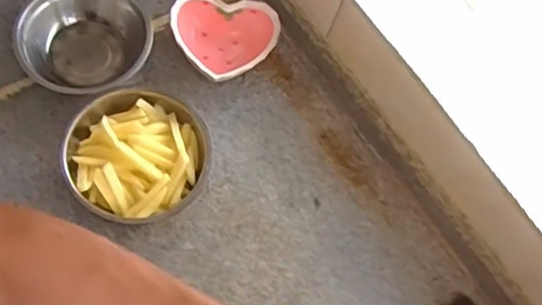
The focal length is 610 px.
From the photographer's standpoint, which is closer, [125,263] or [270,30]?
[125,263]

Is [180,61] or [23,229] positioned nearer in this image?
[23,229]

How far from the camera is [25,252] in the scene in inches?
15.06

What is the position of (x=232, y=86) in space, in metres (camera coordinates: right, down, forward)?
(-0.056, -0.093, 0.862)

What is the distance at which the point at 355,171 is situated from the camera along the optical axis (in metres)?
0.826

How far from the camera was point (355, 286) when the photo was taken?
767 mm

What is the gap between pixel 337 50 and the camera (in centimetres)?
84.7

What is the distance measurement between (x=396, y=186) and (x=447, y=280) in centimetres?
13.0

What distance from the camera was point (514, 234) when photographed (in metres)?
0.741

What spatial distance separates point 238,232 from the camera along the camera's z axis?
76.7cm

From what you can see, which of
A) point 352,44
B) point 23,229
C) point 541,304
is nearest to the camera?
point 23,229

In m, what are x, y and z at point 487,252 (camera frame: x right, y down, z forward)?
(0.252, 0.119, 0.764)

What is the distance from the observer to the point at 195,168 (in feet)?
2.455

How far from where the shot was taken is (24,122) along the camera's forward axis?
79.7cm

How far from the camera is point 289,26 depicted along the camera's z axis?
34.24 inches

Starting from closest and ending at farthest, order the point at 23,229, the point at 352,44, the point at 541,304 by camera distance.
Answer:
the point at 23,229, the point at 541,304, the point at 352,44

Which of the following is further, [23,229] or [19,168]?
[19,168]

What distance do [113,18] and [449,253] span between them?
0.548 m

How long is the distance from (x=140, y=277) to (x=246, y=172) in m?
0.410

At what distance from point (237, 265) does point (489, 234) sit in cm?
29.7

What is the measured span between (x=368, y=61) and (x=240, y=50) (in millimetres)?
185

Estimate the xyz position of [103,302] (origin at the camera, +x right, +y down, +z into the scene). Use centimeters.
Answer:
(-11.2, 10.0, 39.3)

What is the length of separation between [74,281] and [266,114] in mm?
492
